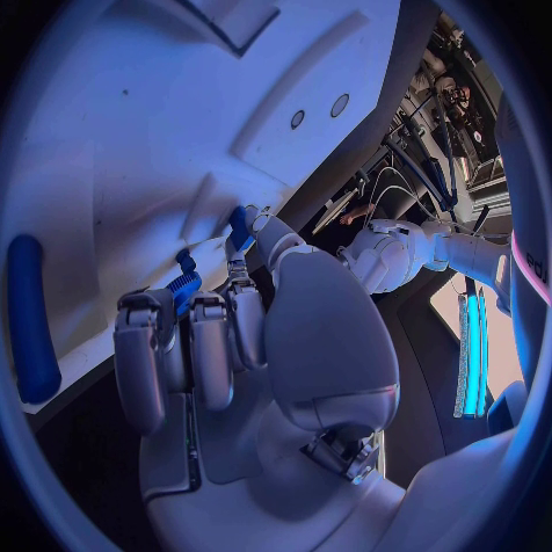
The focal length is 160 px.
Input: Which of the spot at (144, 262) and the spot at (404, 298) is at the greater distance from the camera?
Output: The spot at (404, 298) is further.
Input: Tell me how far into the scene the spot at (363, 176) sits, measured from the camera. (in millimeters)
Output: Around 1029 millimetres.
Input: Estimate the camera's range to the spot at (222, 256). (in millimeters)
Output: It's about 214 millimetres away.
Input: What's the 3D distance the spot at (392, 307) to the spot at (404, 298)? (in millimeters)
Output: My estimate is 252 millimetres.
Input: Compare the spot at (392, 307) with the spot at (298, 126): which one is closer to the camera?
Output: The spot at (298, 126) is nearer the lens.
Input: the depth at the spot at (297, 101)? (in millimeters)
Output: I'd estimate 71 millimetres.
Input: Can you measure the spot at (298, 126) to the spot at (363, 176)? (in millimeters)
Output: Roughly 1277 millimetres.
